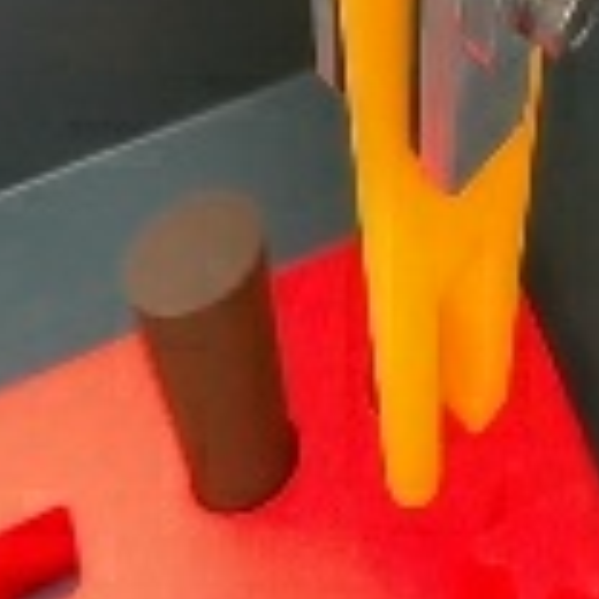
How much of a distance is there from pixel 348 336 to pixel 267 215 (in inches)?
3.76

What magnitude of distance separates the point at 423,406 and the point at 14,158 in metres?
0.256

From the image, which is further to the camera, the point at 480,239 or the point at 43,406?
the point at 43,406

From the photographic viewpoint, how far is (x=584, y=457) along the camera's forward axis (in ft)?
0.976

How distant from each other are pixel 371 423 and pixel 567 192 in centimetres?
10.9

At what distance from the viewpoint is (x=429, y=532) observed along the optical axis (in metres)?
0.291

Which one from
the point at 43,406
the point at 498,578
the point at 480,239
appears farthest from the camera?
the point at 43,406

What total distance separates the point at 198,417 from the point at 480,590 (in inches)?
3.38

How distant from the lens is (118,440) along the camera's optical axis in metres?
0.310

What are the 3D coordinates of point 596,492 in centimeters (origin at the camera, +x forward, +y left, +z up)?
(29.2, -9.8, -4.8)

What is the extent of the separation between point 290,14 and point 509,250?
23.5cm

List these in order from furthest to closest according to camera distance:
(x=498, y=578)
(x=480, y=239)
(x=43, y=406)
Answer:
(x=43, y=406)
(x=498, y=578)
(x=480, y=239)

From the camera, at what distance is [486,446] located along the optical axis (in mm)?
299

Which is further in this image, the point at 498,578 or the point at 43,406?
the point at 43,406

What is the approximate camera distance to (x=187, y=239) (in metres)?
0.218

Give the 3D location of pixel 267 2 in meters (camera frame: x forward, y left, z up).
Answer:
(0.401, 0.014, 0.100)

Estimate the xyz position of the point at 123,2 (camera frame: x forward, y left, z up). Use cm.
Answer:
(38.2, 7.3, 9.4)

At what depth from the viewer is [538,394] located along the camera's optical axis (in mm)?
307

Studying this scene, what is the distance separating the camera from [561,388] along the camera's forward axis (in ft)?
1.008

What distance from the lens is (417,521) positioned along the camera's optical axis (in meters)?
0.289

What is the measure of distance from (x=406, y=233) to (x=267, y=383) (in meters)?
0.091

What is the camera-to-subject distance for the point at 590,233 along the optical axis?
1.096 ft
